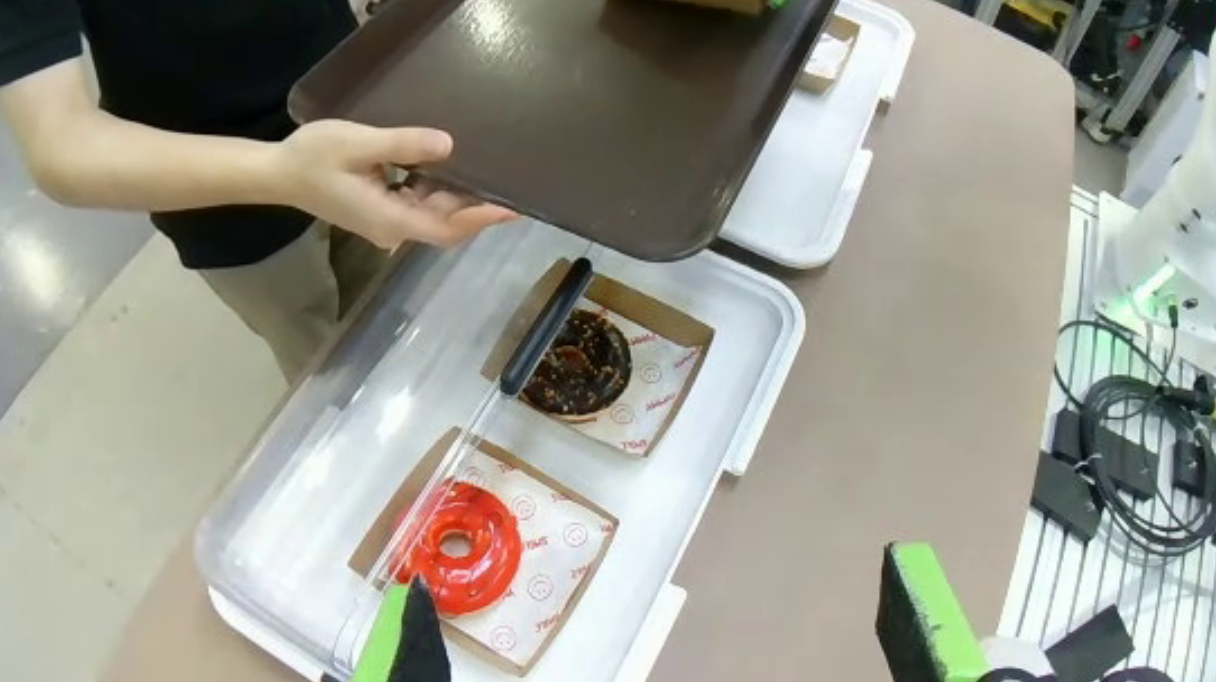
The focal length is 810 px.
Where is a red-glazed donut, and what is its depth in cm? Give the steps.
Pixel: (465, 584)
Edges: (421, 532), (515, 576)
Apparent size = sqrt((515 - 421)^2 + (576 - 532)^2) = 104 px
Real size: about 7.3 cm
Distance from the camera = focal length * real size / apparent size = 810 * 7.3 / 104 = 56.9 cm
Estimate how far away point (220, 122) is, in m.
0.670
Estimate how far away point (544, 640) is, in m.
0.529
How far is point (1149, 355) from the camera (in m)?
1.033
